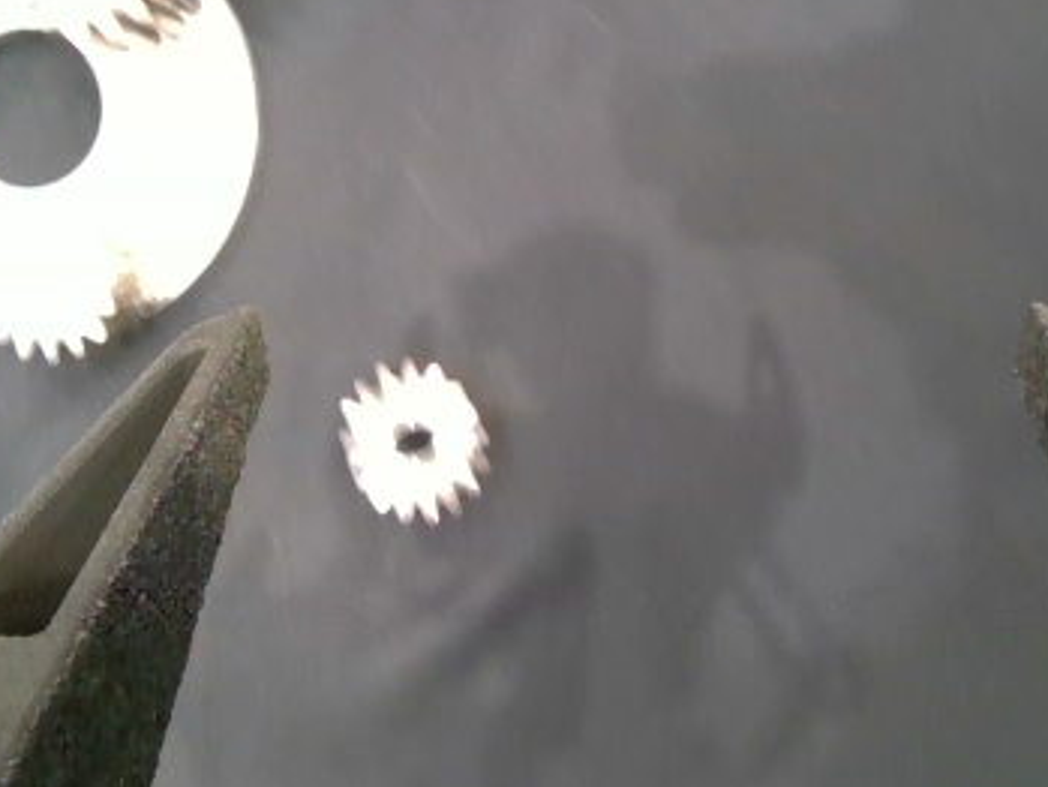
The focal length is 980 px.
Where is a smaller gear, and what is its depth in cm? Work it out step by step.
Location: (412, 431)
Edges: (378, 371), (447, 508)
Apparent size = sqrt((447 - 378)^2 + (508 - 371)^2) = 153 px
Real size: about 4.6 cm
Distance = focal length * real size / apparent size = 980 * 4.6 / 153 = 29.5 cm
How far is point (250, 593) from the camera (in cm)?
32.4
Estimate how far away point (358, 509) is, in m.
0.319
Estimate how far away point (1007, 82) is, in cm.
29.4
